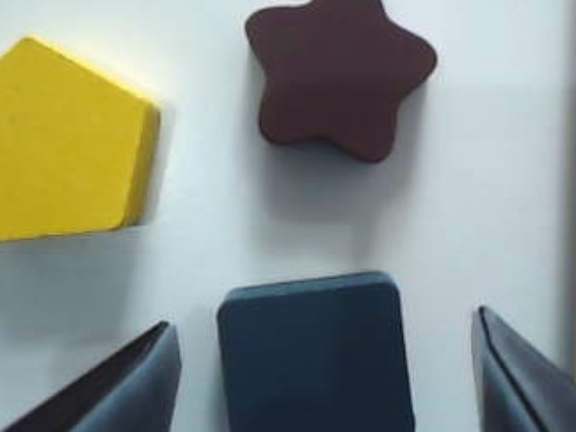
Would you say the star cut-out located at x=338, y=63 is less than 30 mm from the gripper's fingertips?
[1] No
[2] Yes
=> 1
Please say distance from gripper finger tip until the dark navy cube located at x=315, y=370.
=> 8 mm.
